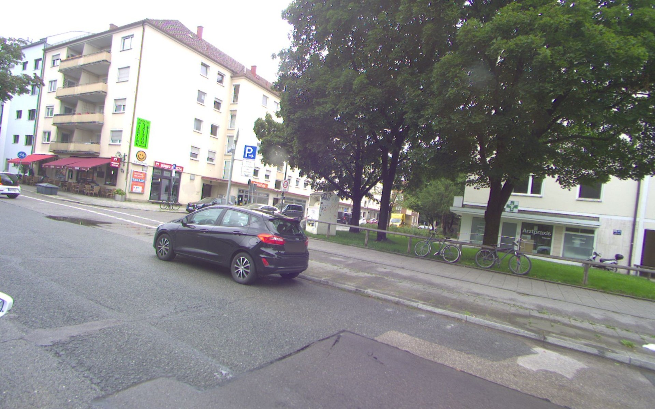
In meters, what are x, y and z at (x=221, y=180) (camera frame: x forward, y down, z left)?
(36.07, -3.43, 11.55)

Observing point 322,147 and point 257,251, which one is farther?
point 322,147

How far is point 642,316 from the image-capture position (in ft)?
25.0

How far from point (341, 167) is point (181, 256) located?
16652mm

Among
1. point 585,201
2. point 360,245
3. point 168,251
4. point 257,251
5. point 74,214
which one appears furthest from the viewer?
point 585,201

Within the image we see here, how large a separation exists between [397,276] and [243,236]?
4.55 meters

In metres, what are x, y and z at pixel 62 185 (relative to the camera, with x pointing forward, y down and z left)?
(30.43, -2.46, 24.10)

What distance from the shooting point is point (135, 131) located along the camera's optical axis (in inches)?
1131

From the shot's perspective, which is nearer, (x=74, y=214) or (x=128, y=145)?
(x=74, y=214)

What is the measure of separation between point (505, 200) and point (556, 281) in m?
3.59

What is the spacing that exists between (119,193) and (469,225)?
28.4 metres

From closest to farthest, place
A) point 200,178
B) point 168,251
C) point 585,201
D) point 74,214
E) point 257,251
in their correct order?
point 257,251, point 168,251, point 74,214, point 585,201, point 200,178

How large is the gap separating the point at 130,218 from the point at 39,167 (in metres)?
30.9

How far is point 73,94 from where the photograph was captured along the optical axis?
3343 cm

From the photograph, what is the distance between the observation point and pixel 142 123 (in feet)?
95.7

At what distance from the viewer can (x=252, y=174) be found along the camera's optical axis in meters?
10.5

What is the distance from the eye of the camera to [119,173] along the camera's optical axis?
29.5 meters

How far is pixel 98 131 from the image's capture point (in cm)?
3400

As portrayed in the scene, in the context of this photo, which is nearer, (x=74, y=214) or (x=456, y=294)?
(x=456, y=294)

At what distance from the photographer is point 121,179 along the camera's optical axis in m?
29.2

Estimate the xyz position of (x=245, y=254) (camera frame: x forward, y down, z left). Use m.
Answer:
(6.56, 0.77, 1.64)

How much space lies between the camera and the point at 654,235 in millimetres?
25000

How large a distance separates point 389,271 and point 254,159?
5.24 m
